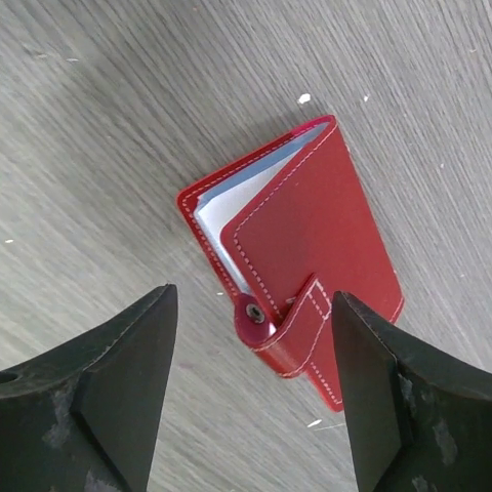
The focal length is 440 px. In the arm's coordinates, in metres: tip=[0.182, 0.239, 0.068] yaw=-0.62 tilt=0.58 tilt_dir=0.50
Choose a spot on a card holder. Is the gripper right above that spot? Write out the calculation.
Card holder: pixel (276, 212)
Where the gripper would land: (245, 289)
Error right in the image ≈ 0.014 m
Error up in the image ≈ 0.023 m
Image right, in the arm's axes = (cos(yaw), sin(yaw)) = (cos(-0.62), sin(-0.62)) = (0.814, -0.581)
Image up, in the arm's axes = (-sin(yaw), cos(yaw)) = (0.581, 0.814)
Move = error right × image right + error up × image up = 0.014 × (0.814, -0.581) + 0.023 × (0.581, 0.814) = (0.025, 0.011) m
New position = tip + move = (0.182, 0.239) + (0.025, 0.011) = (0.207, 0.250) m
Length of the move = √(0.025² + 0.011²) = 0.027 m
Lined up (within 0.02 m)? 0.027 ≥ 0.02, so no
